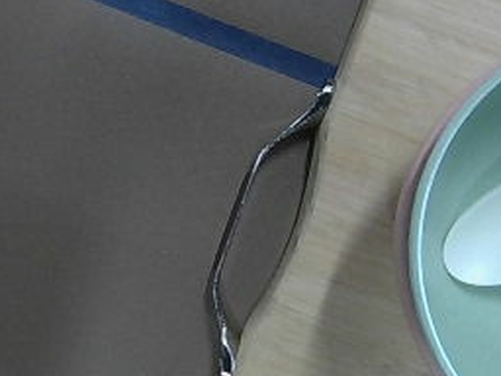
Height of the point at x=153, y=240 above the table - 0 millimeters.
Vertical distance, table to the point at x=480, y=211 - 40 millimeters.
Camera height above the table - 335 millimeters.
